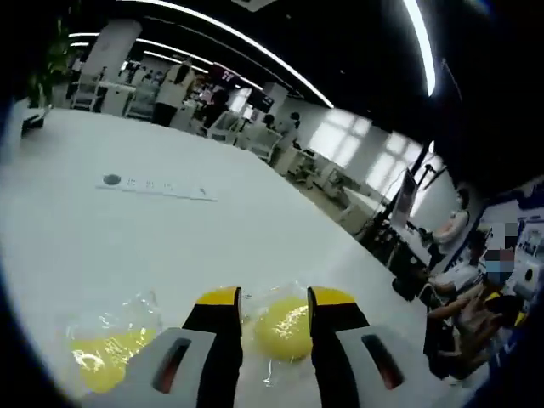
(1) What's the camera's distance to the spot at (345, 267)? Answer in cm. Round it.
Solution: About 40 cm from the camera.
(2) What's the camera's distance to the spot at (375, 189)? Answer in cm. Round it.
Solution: About 411 cm from the camera.
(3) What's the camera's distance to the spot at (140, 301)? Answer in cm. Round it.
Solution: About 13 cm from the camera.
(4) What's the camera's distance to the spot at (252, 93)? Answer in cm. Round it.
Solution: About 291 cm from the camera.
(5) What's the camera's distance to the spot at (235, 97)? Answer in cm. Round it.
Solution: About 595 cm from the camera.
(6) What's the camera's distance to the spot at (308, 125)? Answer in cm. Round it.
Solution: About 558 cm from the camera.
